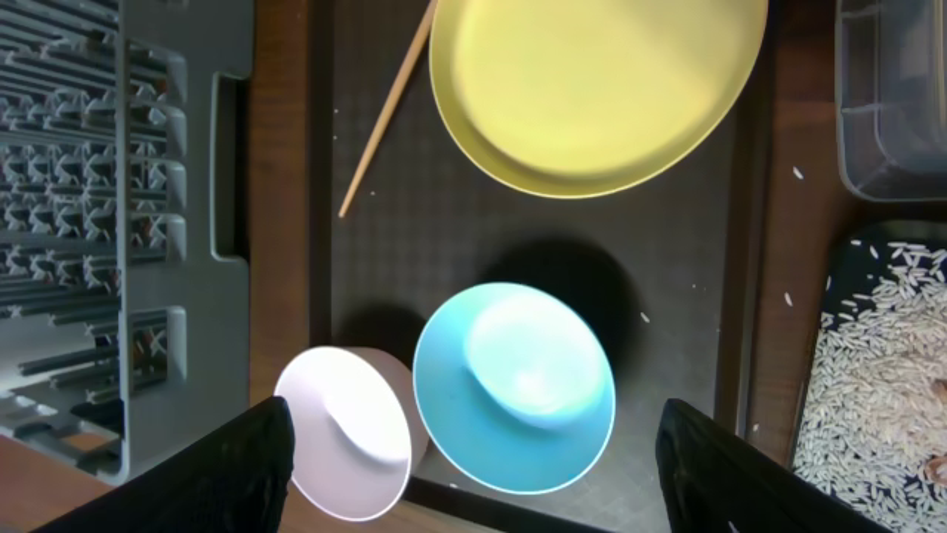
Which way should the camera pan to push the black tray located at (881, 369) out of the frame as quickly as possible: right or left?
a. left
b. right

a

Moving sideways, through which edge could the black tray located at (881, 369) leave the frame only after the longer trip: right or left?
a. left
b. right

a

